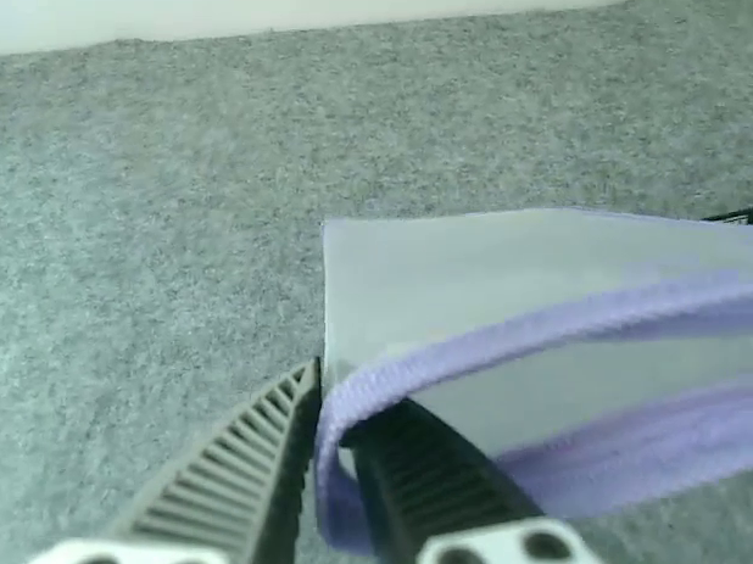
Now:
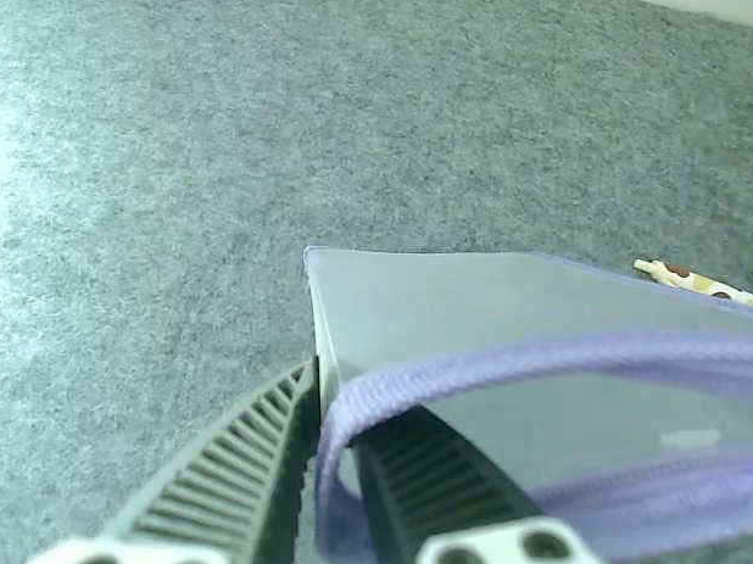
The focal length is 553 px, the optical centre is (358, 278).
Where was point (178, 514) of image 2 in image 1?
on the gripper
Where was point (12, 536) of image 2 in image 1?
out of view
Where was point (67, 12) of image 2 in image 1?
out of view
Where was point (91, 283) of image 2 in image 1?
out of view
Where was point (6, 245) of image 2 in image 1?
out of view
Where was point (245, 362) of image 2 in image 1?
hidden
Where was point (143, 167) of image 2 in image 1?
out of view
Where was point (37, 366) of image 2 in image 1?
out of view
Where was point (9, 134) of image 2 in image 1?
out of view
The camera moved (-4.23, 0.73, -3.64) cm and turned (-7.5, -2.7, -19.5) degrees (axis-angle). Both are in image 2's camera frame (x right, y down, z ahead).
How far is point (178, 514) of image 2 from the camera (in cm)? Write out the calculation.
In image 1: it moves with the camera, so can't triangulate
Depth ≈ 8.5 cm
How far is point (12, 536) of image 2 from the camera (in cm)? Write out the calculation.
In image 1: out of view, so can't triangulate
Depth ≈ 21.7 cm
